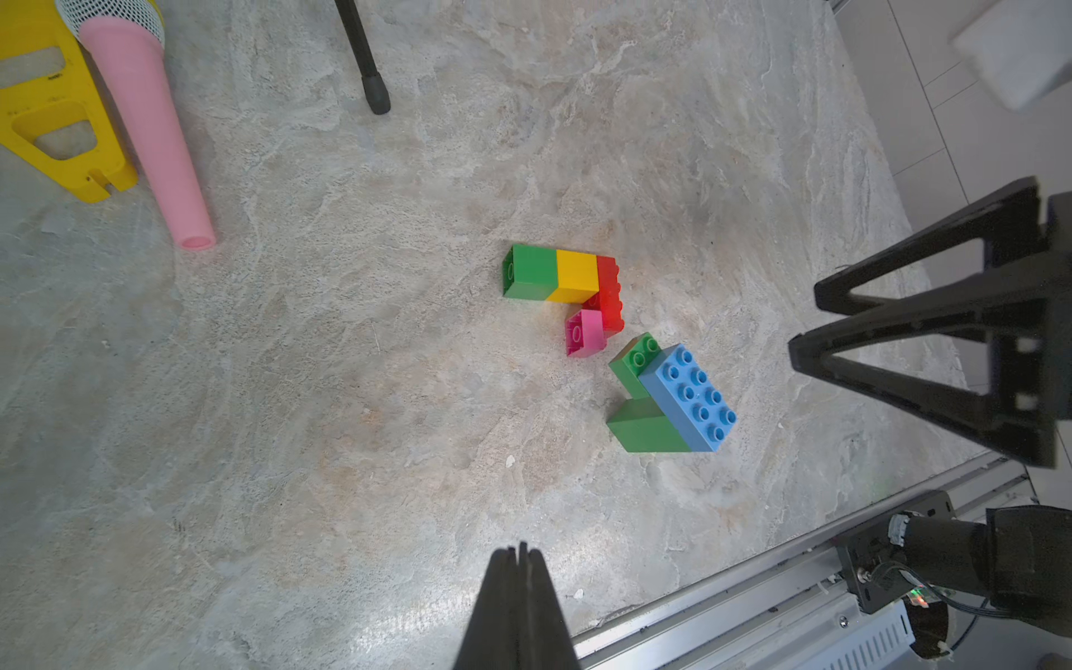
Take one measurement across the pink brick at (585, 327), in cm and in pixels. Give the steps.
Real size ≈ 3.7 cm
Opposite edges: (584, 308), (587, 356)
Apparent size = √((587 - 584)² + (356 - 308)²) = 48 px
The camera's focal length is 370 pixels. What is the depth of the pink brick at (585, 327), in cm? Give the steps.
Distance = focal length × real size / apparent size = 370 × 3.7 / 48 = 28.5 cm
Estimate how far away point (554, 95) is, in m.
0.38
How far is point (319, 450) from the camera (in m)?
0.25
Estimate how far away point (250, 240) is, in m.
0.26
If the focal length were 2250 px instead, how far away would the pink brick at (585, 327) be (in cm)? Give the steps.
Distance = focal length × real size / apparent size = 2250 × 3.7 / 48 = 173.4 cm
